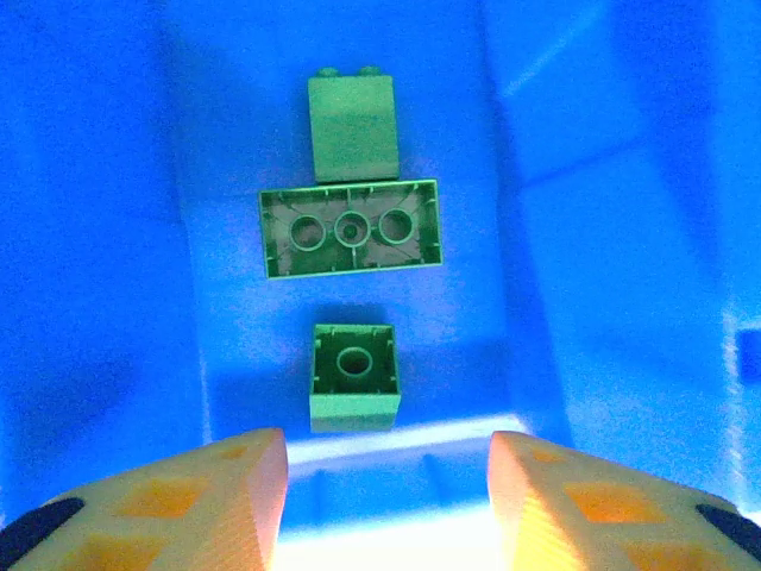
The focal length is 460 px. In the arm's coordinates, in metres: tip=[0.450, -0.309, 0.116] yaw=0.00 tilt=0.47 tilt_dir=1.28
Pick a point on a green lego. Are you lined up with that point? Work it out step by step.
Green lego: at (354, 395)
Spot straight below the gripper: (358, 377)
Gap right in the picture ~ -0.001 m
Gap up in the picture ~ -0.004 m
Picture right, in the arm's axes = (cos(yaw), sin(yaw)) = (cos(0.00), sin(0.00)) = (1.000, 0.000)
Picture up, in the arm's axes = (-sin(yaw), cos(yaw)) = (0.000, 1.000)
Move = gap right * picture right + gap up * picture up = -0.001 * (1.000, 0.000) + (-0.004) * (0.000, 1.000) = (-0.001, -0.004) m
Target = tip + move = (0.450, -0.309) + (-0.001, -0.004) = (0.449, -0.313) m
Distance to move = sqrt((-0.001)**2 + (-0.004)**2) = 0.004 m
Lined up (within 0.02 m)? 0.004 < 0.02, so yes
